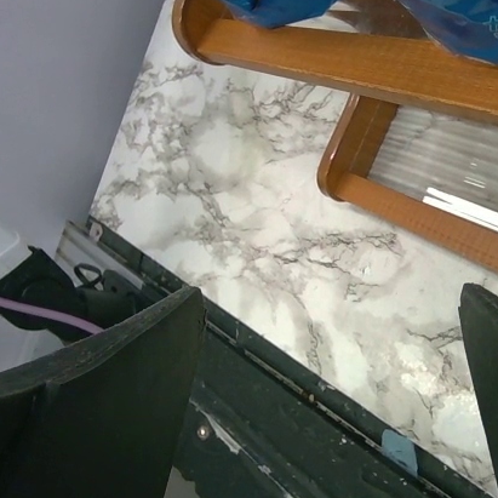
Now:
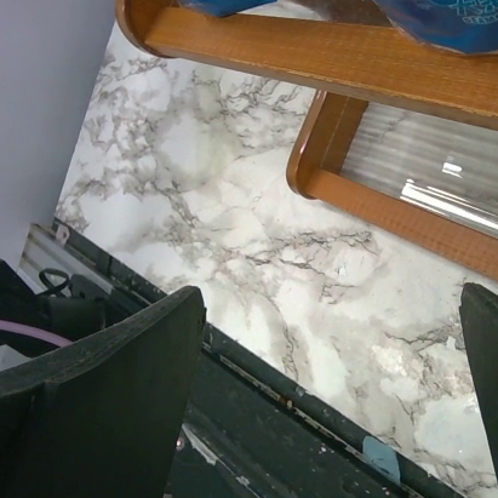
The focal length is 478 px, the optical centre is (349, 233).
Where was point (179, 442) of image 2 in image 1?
[204, 432]
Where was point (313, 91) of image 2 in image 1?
[345, 99]
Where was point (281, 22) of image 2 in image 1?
[326, 34]
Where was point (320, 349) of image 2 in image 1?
[343, 345]
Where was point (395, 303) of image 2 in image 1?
[417, 302]
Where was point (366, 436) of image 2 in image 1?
[385, 429]
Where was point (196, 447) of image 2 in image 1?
[220, 437]
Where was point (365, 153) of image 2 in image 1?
[392, 158]
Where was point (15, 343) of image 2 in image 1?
[54, 329]
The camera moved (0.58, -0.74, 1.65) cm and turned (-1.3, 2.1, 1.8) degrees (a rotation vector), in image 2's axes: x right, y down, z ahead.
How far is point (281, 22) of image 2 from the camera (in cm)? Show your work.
Same point in image 1: (326, 34)
Lens distortion: small
Without the rotation = (326, 34) rotated by (1.3, -2.1, -1.8) degrees = (302, 22)
Disparity in x = 302 - 281 = 21 px
Pixels from centre = 302 - 349 = -47 px
Depth = (focal length * move right - pixels from centre * move ahead) / disparity = (478 * 0.58 - (-47) * 1.65) / 21 = (277.24 - (-77.55)) / 21 = 354.79 / 21 = 16.9 cm
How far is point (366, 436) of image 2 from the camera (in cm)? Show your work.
Same point in image 1: (385, 429)
Lens distortion: small
Without the rotation = (385, 429) rotated by (1.3, -2.1, -1.8) degrees = (373, 415)
Disparity in y = 415 - 436 = -21 px
Pixels from centre = 415 - 233 = 182 px
Depth = (focal length * move down - pixels from centre * move ahead) / disparity = (478 * (-0.74) - 182 * 1.65) / (-21) = (-353.72 - 300.3) / (-21) = -654.02 / (-21) = 31.1 cm
